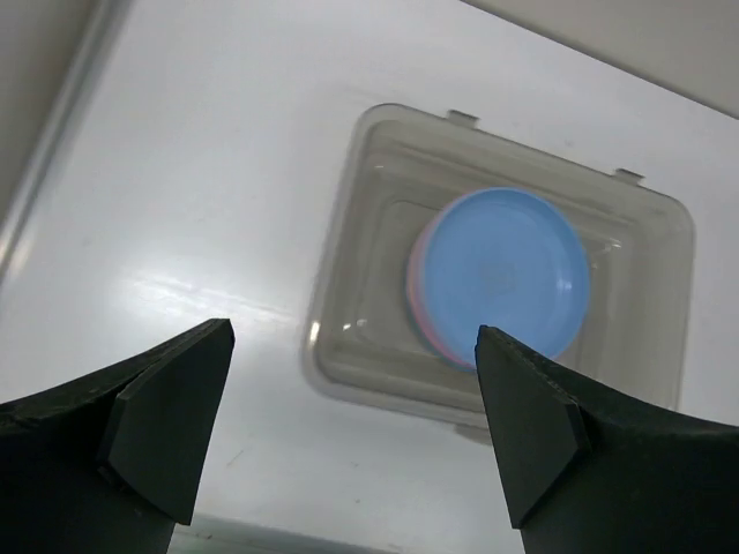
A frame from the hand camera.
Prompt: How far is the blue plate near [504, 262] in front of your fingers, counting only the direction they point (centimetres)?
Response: 25.5 cm

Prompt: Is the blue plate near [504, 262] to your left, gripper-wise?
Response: no

